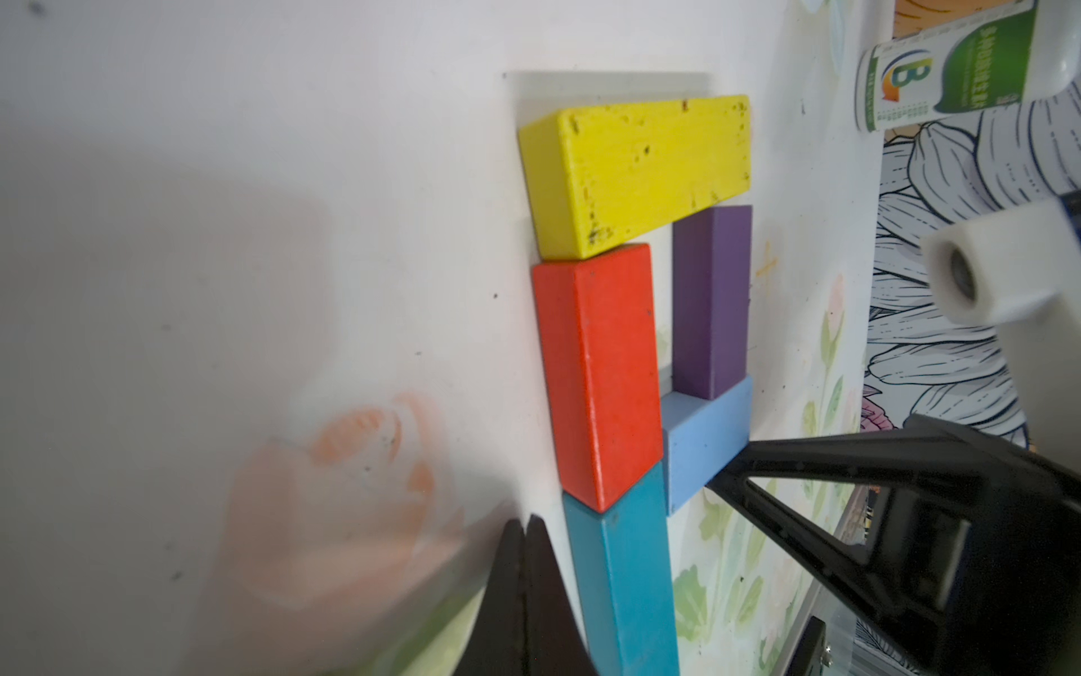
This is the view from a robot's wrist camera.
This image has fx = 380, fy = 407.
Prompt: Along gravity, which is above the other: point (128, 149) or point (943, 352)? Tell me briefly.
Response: Point (943, 352) is higher.

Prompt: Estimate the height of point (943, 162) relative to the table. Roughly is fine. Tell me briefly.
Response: Its height is 1 inch.

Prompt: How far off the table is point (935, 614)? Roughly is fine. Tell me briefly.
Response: It's 3 inches up.

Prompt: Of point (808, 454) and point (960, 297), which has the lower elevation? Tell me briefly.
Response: Point (808, 454) is lower.

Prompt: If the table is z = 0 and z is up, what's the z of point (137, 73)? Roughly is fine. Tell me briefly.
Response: Its height is 0 inches.

